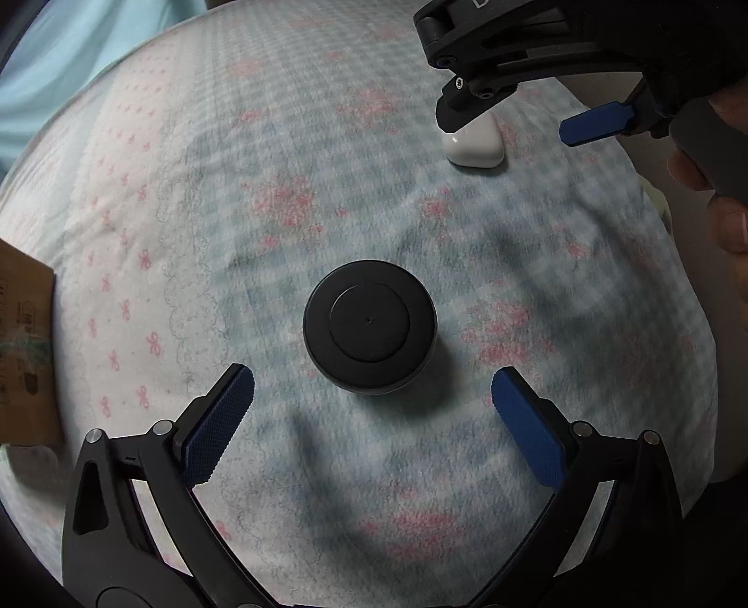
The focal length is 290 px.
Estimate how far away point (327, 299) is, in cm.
10.9
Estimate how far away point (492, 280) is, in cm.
15.0
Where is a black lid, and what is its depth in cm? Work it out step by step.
Pixel: (370, 317)
Opposite edges: (323, 279), (417, 374)
Span in pixels = sqrt((417 - 323)^2 + (374 - 279)^2) = 134 px
True span ≈ 5.1 cm
Depth = focal length * true span / span in pixels = 290 * 5.1 / 134 = 11.0 cm
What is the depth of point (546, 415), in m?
0.072
